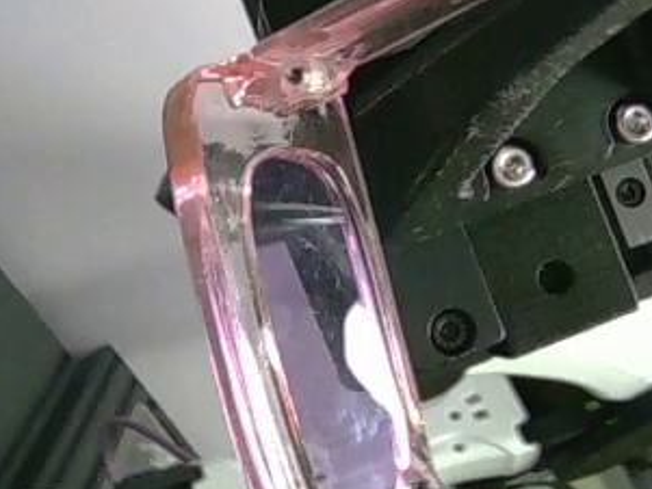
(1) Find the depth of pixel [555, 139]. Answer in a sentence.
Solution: Its depth is about 14.0 cm.
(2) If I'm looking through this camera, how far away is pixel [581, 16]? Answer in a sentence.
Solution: That's 9.1 cm.
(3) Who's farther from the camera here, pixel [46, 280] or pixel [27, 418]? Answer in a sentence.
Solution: Pixel [46, 280] is deeper.
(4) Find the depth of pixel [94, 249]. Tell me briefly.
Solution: Estimated at 77.5 cm.
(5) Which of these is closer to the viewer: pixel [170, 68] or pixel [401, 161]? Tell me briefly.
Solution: pixel [401, 161]
